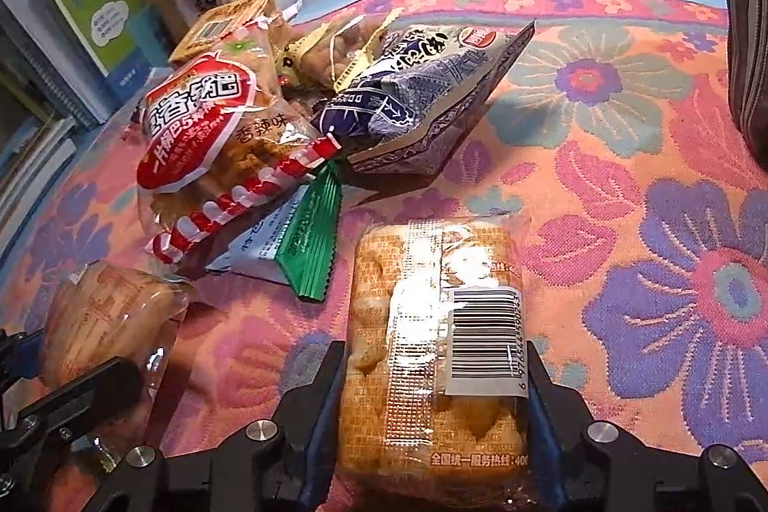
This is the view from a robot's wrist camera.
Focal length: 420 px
The true width of the pastry pack at x=430, y=354 is 42mm.
For the pastry pack at x=430, y=354 versus the biscuit pack at x=104, y=313, closer to the camera is the pastry pack.
